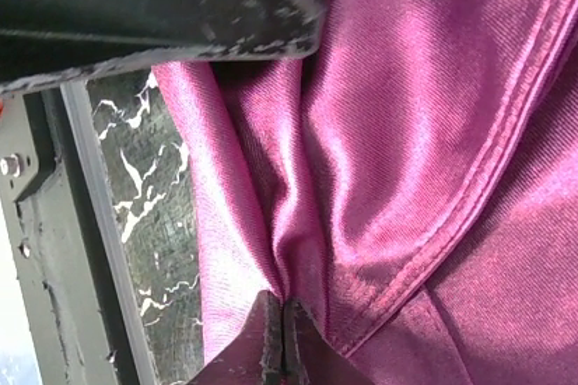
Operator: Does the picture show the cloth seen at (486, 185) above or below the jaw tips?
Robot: above
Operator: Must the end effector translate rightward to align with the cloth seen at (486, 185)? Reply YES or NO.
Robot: YES
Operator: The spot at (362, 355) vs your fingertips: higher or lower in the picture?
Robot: lower
